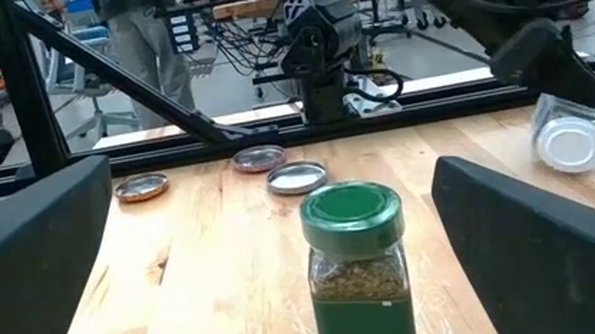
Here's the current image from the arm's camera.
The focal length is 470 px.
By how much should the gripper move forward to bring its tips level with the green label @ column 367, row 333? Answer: 5.6 centimeters
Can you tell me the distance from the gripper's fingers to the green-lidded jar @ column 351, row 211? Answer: 10.6 centimeters
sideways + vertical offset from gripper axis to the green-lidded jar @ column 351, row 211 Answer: Right by 4.2 centimeters / down by 6.0 centimeters
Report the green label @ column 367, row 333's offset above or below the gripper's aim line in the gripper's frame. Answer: Down by 10.8 centimeters
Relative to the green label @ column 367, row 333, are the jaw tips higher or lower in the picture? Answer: Higher
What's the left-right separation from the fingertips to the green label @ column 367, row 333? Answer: Right by 4.9 centimeters
